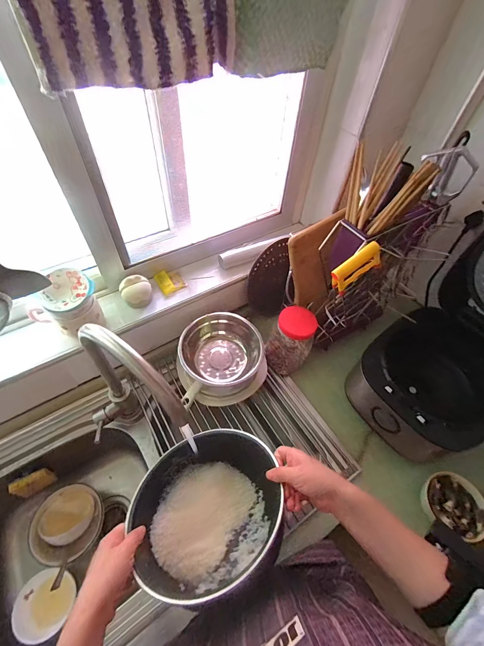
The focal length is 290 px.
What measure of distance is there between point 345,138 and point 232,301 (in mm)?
474

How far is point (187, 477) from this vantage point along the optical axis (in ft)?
1.73

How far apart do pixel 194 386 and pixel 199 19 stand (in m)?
0.59

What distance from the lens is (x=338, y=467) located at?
0.63m

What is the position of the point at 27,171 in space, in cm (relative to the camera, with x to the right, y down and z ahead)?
(-36.0, -25.5, 48.1)

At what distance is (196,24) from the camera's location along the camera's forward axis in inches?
12.55

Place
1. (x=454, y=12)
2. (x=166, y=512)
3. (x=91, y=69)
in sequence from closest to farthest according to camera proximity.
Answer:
1. (x=91, y=69)
2. (x=166, y=512)
3. (x=454, y=12)

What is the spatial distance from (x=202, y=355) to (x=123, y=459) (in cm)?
38.9

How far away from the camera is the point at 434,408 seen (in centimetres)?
72.7

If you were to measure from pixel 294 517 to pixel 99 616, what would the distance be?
0.37 m

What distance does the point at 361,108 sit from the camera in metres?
0.60

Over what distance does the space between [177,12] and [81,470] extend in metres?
0.92

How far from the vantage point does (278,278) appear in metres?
0.79

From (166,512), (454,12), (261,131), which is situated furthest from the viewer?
(261,131)

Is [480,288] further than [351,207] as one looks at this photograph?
Yes

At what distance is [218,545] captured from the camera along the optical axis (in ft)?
1.52

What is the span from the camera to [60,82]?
12.44 inches

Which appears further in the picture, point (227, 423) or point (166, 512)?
point (227, 423)

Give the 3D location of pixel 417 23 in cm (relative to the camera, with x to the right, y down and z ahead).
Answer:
(36.0, -61.3, 58.7)

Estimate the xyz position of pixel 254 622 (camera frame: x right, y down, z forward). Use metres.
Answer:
(0.014, 0.333, 0.320)

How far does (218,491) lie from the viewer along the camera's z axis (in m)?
0.52

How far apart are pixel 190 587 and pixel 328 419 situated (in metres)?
0.42

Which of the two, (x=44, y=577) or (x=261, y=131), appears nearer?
(x=44, y=577)
